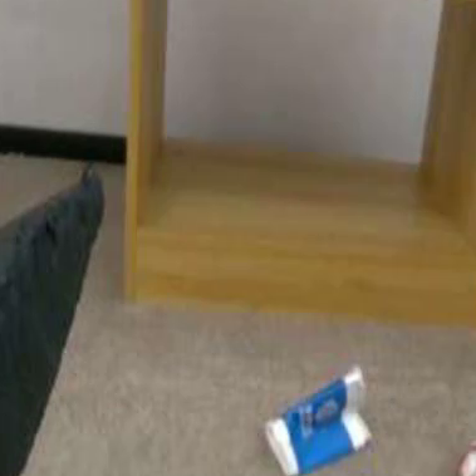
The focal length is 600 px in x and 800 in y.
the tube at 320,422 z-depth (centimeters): 69.4
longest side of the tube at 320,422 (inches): 4.5
